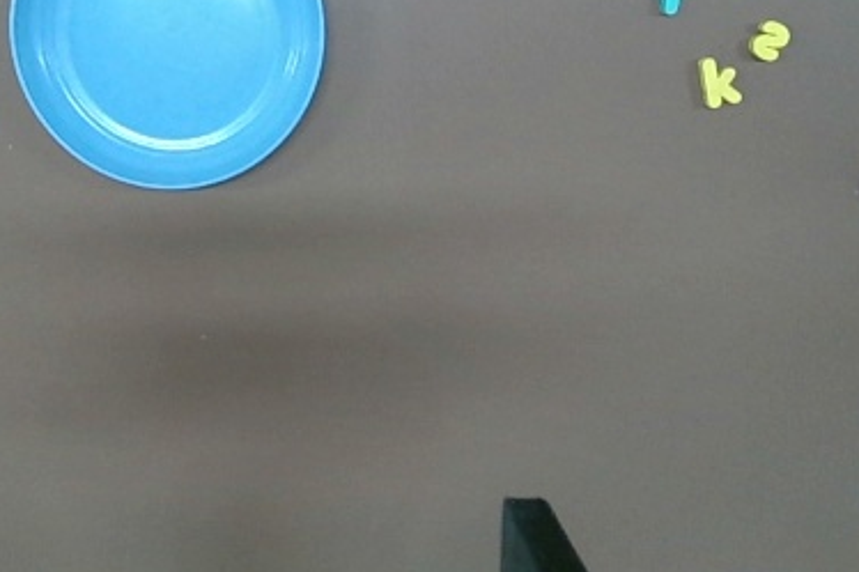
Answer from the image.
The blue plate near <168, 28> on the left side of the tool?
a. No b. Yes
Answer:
b. Yes
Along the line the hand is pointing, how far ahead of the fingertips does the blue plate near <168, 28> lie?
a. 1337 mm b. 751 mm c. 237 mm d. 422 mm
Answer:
d. 422 mm
